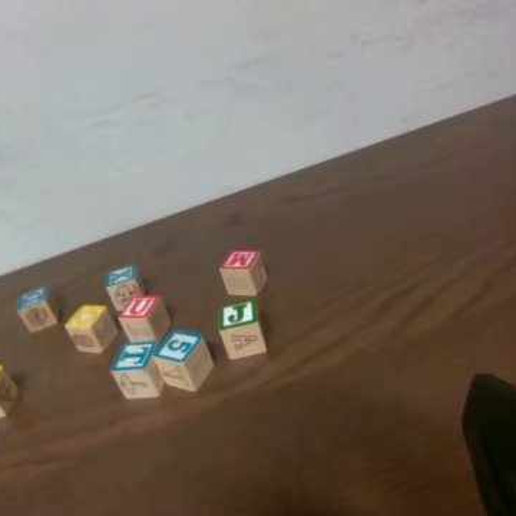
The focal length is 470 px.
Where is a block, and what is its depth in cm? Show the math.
Position in the image: (184, 359)
Edge pixels: (170, 384), (200, 334)
Apparent size = √((200 − 170)² + (384 − 334)²) = 58 px
Real size ≈ 4.4 cm
Distance from the camera = focal length × real size ÷ apparent size = 470 × 4.4 ÷ 58 = 35.7 cm
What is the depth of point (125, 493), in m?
0.285
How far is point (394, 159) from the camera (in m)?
0.578
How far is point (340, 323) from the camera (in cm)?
35.8
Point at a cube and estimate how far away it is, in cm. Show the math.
Position in the image: (241, 327)
Edge pixels: (236, 305), (246, 356)
Apparent size = √((246 − 236)² + (356 − 305)²) = 52 px
Real size ≈ 3.9 cm
Distance from the camera = focal length × real size ÷ apparent size = 470 × 3.9 ÷ 52 = 35.2 cm
